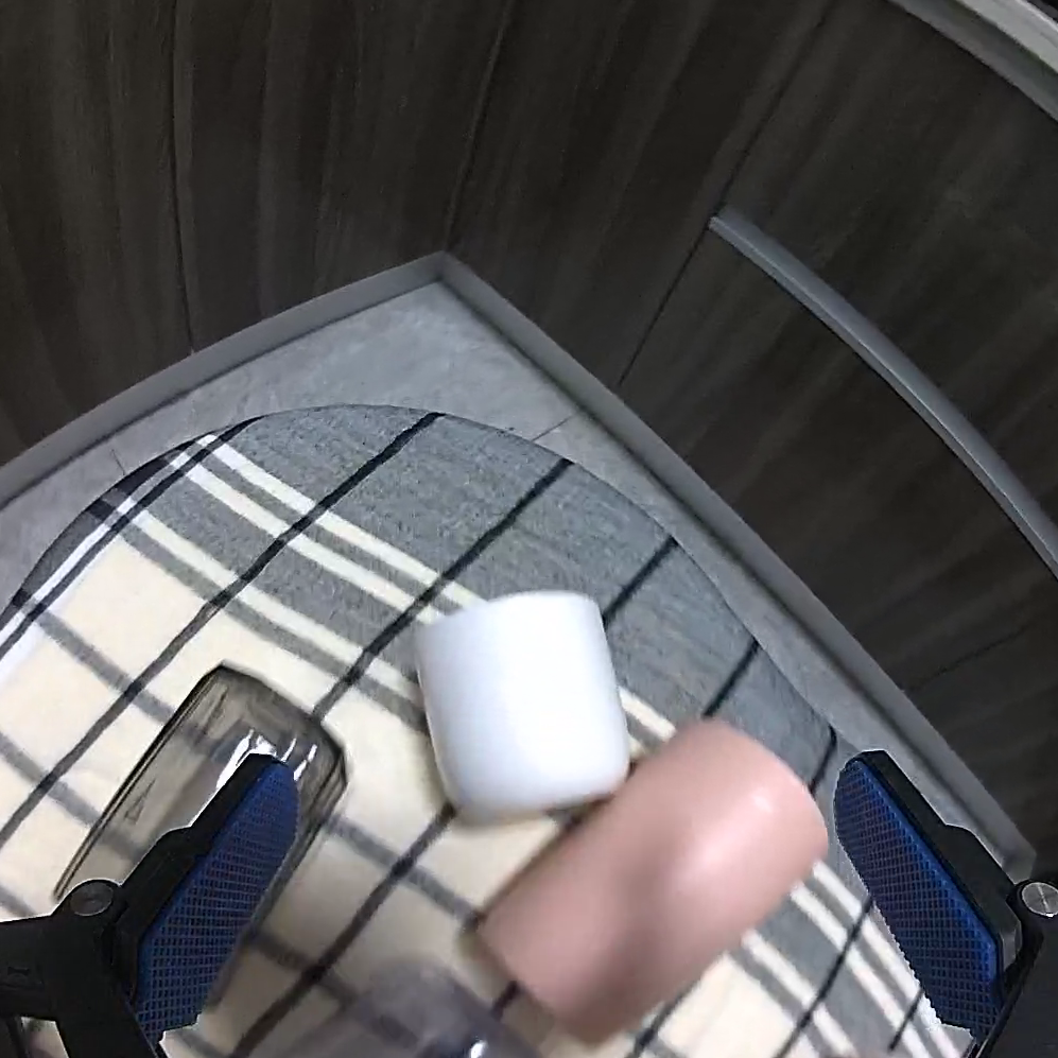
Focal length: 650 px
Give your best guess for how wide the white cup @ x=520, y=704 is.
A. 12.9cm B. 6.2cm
B
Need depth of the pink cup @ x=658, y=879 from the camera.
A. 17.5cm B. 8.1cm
A
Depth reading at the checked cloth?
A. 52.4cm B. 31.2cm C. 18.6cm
C
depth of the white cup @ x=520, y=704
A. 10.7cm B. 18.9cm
B
